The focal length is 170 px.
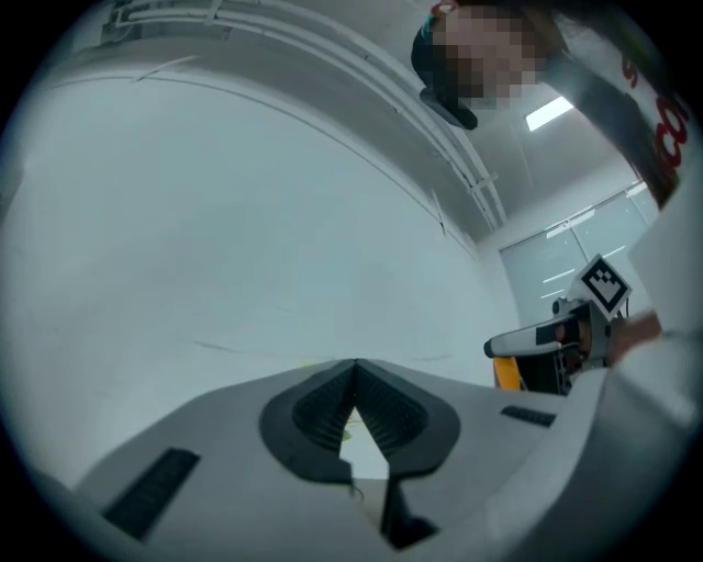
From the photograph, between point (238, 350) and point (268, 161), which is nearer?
point (238, 350)

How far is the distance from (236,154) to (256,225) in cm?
19.1

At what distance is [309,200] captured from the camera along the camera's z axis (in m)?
0.343

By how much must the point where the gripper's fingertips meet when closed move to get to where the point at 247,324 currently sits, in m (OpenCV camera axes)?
(-0.161, 0.011, 0.105)

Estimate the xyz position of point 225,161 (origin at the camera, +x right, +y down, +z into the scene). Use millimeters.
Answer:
(-255, -240, 242)

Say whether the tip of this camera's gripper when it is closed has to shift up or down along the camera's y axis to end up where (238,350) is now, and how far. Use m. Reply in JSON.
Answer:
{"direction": "down", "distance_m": 0.046}

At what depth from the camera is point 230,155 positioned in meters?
0.249

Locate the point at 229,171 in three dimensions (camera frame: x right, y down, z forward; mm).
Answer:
(-240, -212, 243)

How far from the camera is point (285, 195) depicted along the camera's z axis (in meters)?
0.306

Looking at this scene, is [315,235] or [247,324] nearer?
[247,324]

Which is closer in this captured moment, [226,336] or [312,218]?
[226,336]

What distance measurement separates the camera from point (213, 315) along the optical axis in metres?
0.190

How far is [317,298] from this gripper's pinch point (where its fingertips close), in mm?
205

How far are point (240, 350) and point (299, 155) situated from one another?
1.467ft

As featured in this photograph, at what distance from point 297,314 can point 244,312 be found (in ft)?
0.276

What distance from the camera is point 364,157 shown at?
52.9 cm

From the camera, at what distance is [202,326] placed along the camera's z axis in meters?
0.178

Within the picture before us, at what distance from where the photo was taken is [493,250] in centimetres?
151.2

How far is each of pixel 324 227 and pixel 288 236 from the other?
3.55 inches

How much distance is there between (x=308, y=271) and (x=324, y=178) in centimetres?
26.6

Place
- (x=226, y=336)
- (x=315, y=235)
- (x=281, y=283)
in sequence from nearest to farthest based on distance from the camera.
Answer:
(x=226, y=336) < (x=281, y=283) < (x=315, y=235)

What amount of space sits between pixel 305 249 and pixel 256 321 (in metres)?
0.157

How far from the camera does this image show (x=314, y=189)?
1.183ft

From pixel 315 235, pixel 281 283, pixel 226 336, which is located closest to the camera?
pixel 226 336

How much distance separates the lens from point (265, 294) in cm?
24.2

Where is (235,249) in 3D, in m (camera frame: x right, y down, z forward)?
(-0.185, -0.049, 0.229)

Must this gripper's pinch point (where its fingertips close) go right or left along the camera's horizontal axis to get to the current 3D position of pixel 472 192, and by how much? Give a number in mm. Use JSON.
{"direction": "right", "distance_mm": 1024}
